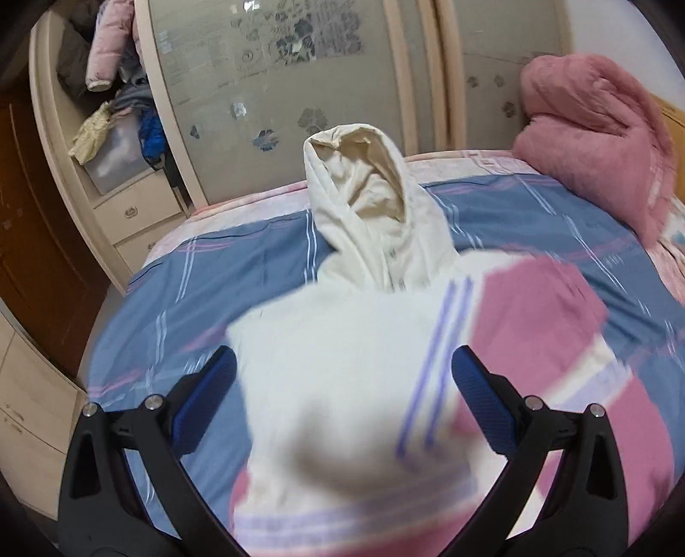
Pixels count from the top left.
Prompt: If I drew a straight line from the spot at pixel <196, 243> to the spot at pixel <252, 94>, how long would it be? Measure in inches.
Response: 19.3 in

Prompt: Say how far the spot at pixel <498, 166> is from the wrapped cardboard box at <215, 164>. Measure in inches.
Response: no wrapped cardboard box visible

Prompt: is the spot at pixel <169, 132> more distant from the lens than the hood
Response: yes

